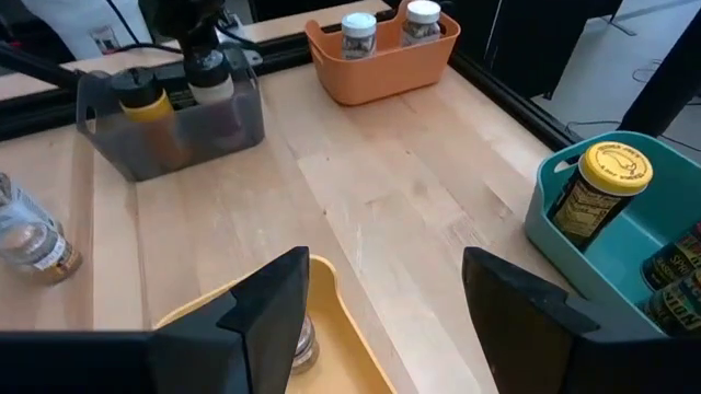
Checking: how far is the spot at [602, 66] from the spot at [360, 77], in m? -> Approximately 2.424 metres
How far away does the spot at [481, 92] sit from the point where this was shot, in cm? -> Approximately 53.4 centimetres
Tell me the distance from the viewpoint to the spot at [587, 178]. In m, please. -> Approximately 0.286 metres
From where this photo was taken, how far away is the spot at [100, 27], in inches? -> Approximately 68.4 inches
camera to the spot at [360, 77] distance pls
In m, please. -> Approximately 0.468 metres
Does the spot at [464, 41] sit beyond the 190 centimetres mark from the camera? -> Nope
